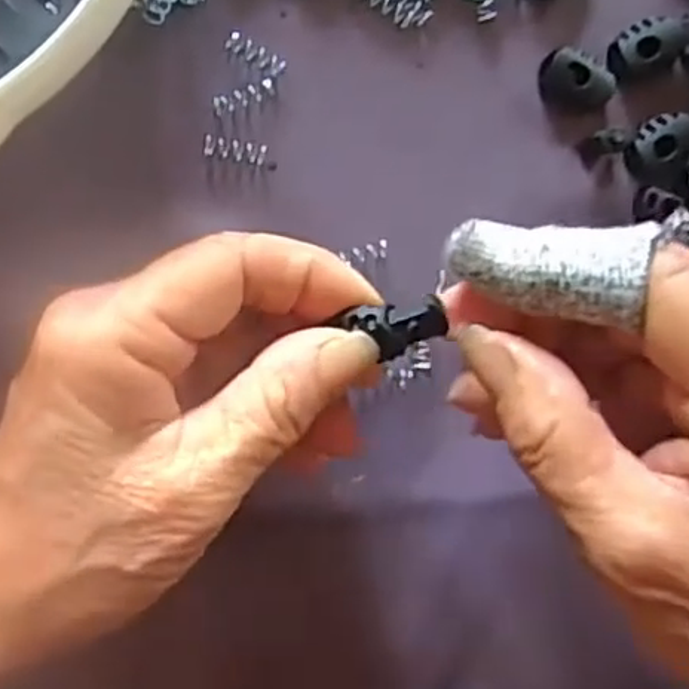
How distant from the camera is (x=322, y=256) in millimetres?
222

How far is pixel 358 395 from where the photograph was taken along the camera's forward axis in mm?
281

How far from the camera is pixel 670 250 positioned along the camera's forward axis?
200 mm

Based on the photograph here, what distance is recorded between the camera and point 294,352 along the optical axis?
0.720 ft

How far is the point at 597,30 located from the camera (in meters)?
0.29

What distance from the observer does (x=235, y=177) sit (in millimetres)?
267

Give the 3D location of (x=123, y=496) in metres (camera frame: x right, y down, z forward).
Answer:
(-0.048, 0.033, 0.200)

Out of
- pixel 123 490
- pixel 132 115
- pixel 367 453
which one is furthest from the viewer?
pixel 367 453

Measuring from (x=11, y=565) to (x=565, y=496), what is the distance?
12.1 centimetres

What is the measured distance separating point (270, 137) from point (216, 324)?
0.08 m

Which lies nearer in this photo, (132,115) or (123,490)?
(123,490)

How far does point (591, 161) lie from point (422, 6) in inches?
2.85

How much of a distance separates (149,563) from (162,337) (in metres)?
0.05

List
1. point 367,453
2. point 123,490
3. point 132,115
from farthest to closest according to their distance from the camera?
1. point 367,453
2. point 132,115
3. point 123,490

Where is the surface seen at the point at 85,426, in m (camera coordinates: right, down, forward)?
(-0.056, 0.017, 0.196)

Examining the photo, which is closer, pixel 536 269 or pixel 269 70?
pixel 536 269

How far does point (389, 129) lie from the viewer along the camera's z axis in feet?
0.91

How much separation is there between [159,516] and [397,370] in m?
0.10

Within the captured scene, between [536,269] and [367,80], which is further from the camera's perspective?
[367,80]

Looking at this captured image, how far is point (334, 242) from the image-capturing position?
0.28 m

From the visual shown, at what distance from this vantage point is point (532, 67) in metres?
0.28

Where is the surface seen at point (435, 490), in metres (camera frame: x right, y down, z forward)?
(0.027, 0.044, 0.290)

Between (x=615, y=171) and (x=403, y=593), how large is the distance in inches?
5.78
